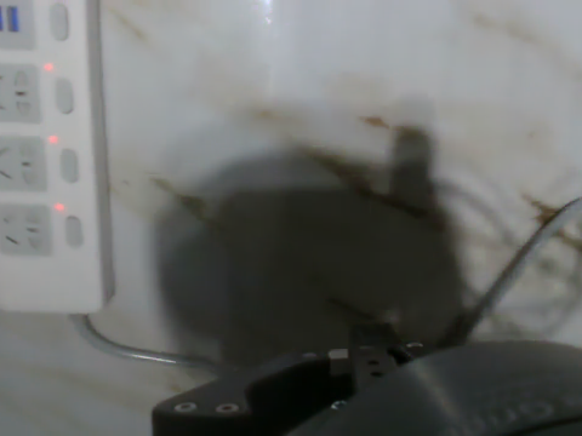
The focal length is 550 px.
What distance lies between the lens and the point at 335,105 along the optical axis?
14.45 inches

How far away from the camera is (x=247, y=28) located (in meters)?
0.350

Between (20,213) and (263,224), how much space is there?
0.515 feet

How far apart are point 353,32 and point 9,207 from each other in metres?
0.244

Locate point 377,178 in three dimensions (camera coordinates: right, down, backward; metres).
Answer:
(0.060, -0.027, -0.383)

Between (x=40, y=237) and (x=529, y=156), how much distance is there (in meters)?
0.331

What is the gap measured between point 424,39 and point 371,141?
2.87 inches

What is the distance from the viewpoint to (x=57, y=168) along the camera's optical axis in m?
0.336

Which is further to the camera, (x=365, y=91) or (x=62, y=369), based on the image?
(x=62, y=369)

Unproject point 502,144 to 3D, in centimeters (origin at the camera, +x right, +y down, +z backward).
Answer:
(14.6, -5.1, -38.2)

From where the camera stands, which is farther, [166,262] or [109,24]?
[166,262]

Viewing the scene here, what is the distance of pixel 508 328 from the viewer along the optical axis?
0.424 meters

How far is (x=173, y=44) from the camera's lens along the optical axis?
0.350 metres

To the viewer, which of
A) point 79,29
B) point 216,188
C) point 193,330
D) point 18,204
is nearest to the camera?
point 79,29

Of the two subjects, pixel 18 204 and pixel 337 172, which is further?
pixel 337 172

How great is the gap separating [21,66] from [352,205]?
8.91 inches

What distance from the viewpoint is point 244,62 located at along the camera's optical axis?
13.99 inches

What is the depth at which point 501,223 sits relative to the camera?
0.398 meters

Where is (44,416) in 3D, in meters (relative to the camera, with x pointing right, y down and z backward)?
(-0.188, 0.151, -0.415)

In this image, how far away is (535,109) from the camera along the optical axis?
37.7 cm

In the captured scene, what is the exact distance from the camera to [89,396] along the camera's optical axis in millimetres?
413

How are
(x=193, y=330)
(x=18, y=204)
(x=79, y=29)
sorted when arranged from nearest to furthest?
(x=79, y=29)
(x=18, y=204)
(x=193, y=330)

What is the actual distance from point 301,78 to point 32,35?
0.163m
